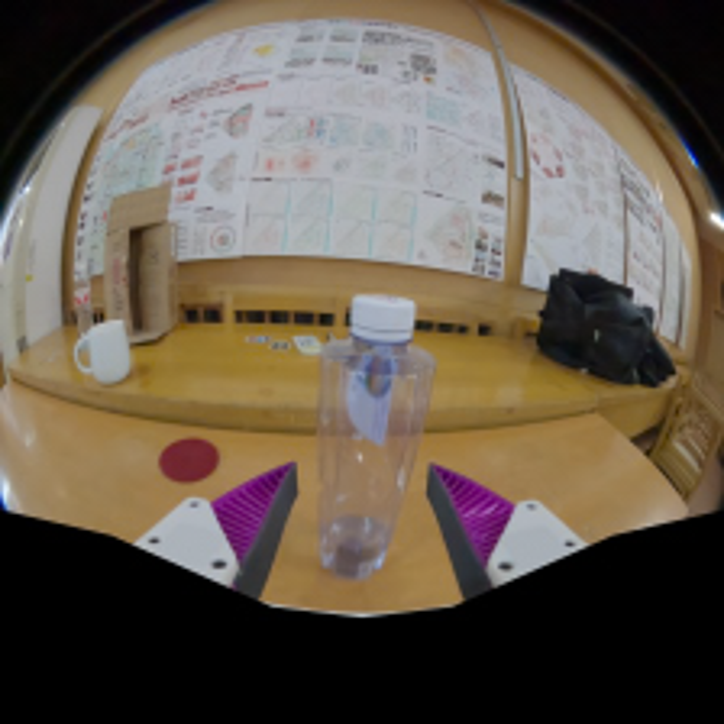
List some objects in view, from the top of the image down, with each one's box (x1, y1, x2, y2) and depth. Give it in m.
clear plastic bottle: [317, 294, 436, 579]; 0.131 m
red round coaster: [158, 440, 220, 482]; 0.301 m

